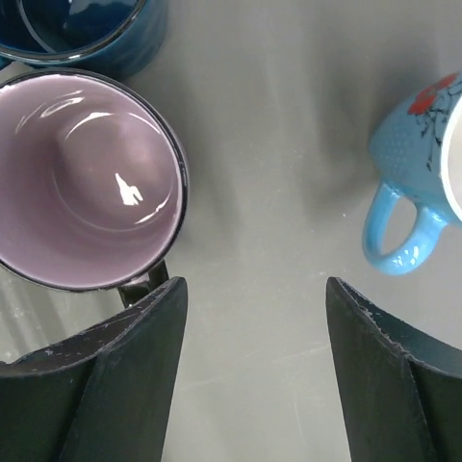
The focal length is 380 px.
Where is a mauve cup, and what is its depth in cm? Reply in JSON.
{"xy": [74, 180], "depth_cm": 22.7}
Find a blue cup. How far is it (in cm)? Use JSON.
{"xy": [134, 28], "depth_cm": 15.0}
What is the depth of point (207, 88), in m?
0.228
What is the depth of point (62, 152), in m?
0.218
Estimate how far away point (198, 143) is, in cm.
23.5
